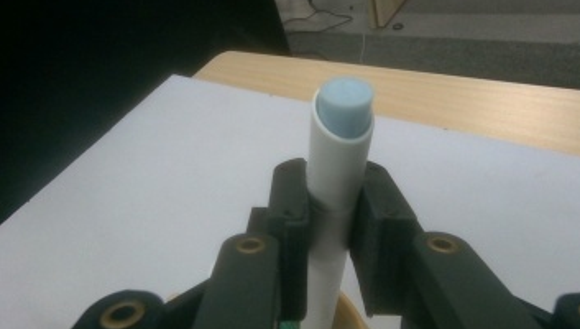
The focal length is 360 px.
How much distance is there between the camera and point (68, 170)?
437 mm

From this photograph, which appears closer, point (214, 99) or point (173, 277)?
point (173, 277)

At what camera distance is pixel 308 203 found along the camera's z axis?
0.268 ft

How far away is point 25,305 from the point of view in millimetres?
313

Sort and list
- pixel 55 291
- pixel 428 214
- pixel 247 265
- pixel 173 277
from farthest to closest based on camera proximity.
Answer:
pixel 55 291
pixel 173 277
pixel 428 214
pixel 247 265

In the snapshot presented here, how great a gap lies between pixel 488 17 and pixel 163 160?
1702 mm

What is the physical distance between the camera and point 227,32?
138.8 cm

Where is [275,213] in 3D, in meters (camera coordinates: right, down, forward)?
(-0.003, 0.010, 0.077)

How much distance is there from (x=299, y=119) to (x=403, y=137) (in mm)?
110

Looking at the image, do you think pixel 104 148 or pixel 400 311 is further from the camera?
pixel 104 148

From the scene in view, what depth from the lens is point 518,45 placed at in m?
1.396

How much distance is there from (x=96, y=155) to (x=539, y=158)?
45.9 cm

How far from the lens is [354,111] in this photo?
0.224ft

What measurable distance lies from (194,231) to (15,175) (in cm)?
96.1

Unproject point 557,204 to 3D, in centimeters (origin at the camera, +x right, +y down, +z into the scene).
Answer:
(17.8, 2.7, 23.3)

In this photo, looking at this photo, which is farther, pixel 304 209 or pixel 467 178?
pixel 467 178

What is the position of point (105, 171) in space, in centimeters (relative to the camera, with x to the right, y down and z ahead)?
(-21.1, 0.8, 41.1)

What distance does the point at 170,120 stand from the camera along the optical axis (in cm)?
44.5

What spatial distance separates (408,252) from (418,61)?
159.6cm

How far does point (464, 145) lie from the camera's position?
28.7 centimetres

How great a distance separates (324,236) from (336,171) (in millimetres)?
21

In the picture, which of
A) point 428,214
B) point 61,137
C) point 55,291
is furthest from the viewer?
point 61,137

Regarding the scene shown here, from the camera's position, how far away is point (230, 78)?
507 mm
